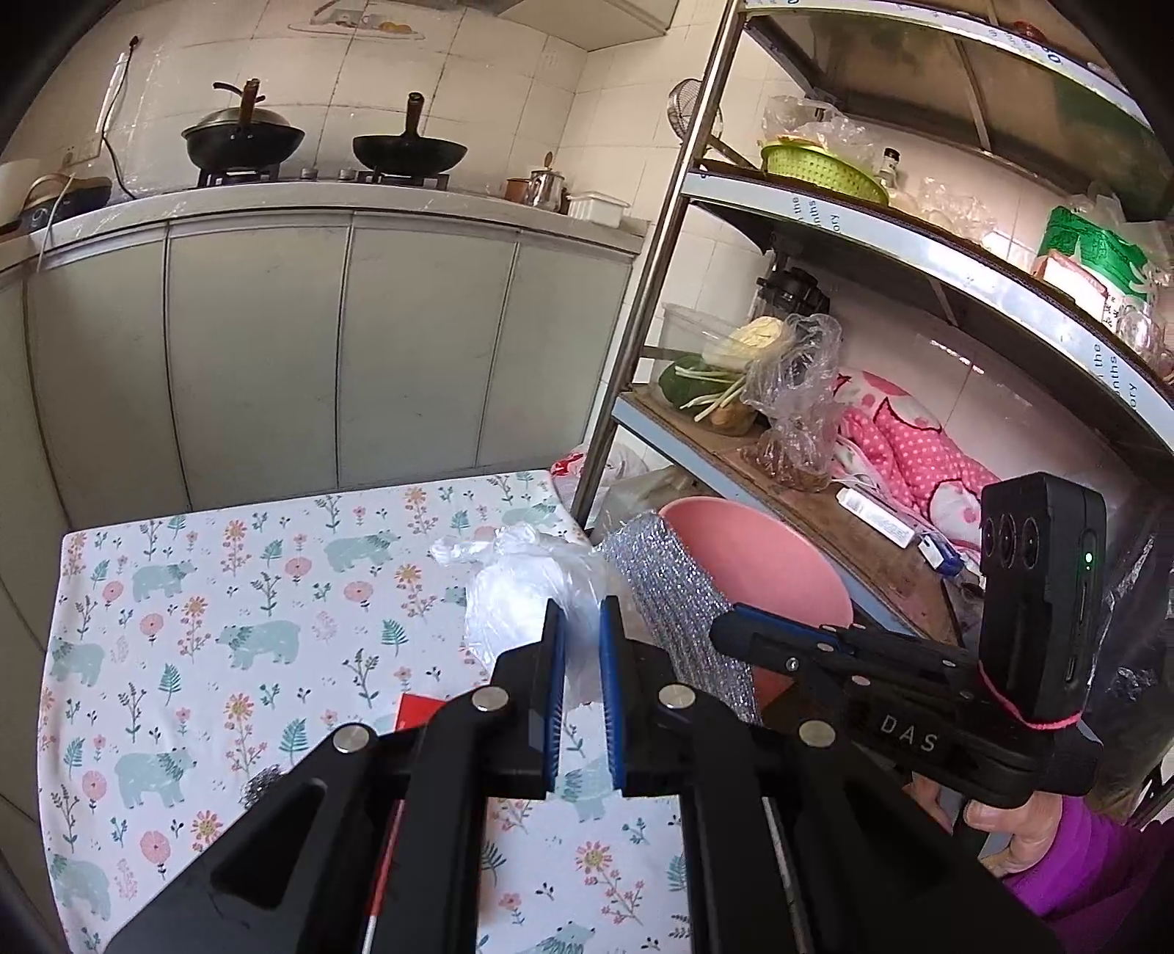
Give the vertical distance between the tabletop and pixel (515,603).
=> Roughly 168 millimeters.
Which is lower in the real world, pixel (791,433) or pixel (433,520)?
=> Pixel (433,520).
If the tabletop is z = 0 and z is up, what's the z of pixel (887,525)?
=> Roughly 61 millimeters.
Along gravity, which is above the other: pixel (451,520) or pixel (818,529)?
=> Pixel (818,529).
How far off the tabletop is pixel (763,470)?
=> Roughly 42 millimeters.
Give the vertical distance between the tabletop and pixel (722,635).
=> Roughly 137 millimeters.
